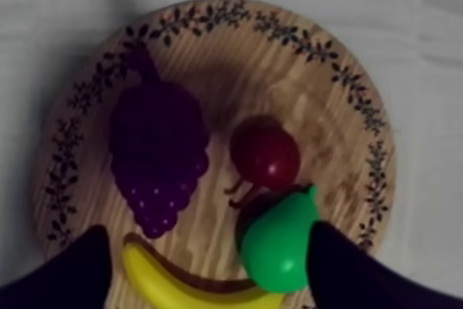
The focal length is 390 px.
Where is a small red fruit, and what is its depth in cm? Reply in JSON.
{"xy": [266, 152], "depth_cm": 25.9}
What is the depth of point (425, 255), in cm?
38.1
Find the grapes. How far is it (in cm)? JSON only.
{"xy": [157, 154], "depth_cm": 23.0}
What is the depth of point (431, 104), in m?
0.345
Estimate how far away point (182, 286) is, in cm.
27.4
